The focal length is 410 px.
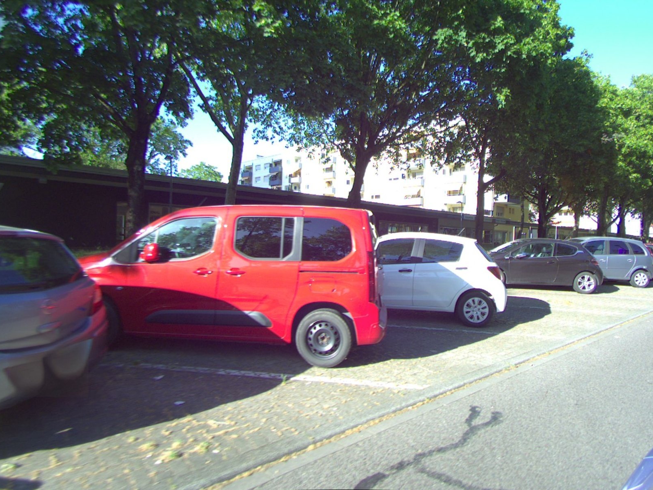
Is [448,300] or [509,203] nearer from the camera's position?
[448,300]

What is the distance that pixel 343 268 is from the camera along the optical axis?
4.54 metres

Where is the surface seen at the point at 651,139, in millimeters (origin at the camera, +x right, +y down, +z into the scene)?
(23373, -7320, 27926)

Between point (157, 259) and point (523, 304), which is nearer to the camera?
point (157, 259)

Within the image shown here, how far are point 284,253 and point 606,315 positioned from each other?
23.3 feet

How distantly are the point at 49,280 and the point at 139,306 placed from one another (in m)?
1.84

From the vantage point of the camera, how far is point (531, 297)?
386 inches

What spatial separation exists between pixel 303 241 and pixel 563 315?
6027mm

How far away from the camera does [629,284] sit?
13.1 meters

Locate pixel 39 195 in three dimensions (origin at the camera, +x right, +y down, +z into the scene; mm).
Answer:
(-13352, -2219, 19517)

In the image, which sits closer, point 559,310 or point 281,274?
point 281,274

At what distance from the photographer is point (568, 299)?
9.51m

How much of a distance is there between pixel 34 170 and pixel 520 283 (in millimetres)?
19559

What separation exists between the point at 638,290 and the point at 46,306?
1422cm

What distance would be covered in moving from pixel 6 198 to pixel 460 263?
2047cm

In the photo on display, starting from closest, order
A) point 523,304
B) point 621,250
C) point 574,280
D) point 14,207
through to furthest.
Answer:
point 523,304, point 574,280, point 621,250, point 14,207

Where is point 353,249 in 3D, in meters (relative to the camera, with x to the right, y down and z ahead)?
(0.31, 0.05, 4.56)

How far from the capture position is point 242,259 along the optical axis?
15.4 feet

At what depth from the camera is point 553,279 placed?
36.6 feet

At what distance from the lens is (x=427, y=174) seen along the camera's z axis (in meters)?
60.4

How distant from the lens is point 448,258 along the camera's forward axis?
6.91 meters

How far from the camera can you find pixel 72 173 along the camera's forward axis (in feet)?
61.0

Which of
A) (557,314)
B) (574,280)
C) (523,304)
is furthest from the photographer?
(574,280)
